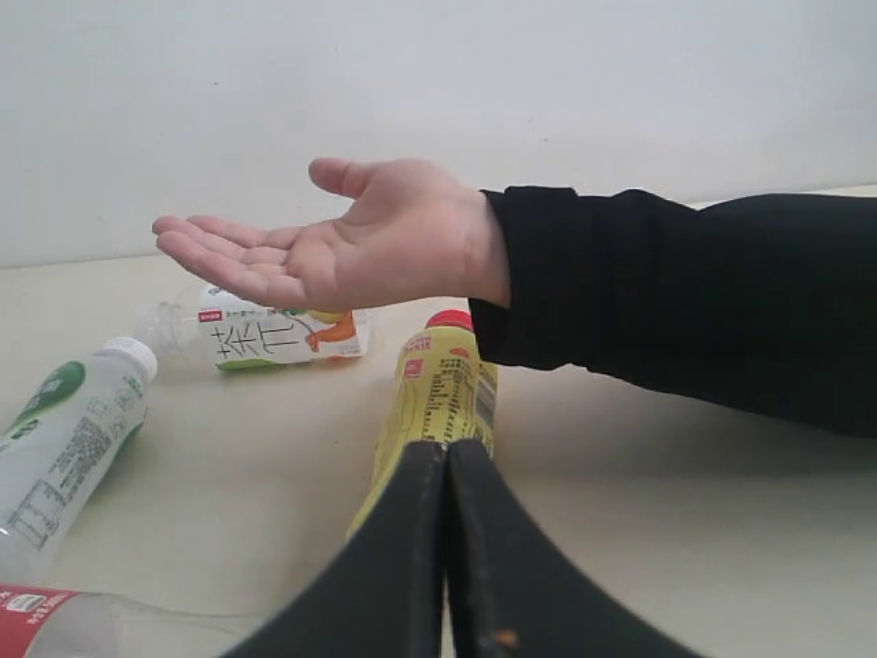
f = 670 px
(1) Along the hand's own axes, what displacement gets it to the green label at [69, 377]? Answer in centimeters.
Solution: 22.1 cm to the left, 11.3 cm down, 27.4 cm forward
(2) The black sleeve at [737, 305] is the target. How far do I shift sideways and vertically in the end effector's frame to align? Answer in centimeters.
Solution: 12.5 cm to the right, 2.5 cm down
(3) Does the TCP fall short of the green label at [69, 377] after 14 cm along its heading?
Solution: Yes
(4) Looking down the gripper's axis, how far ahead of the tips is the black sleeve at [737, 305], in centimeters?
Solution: 16.1 cm
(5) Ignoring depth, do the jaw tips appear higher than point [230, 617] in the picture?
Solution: Yes
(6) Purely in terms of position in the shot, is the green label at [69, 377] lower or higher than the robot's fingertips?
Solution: Higher
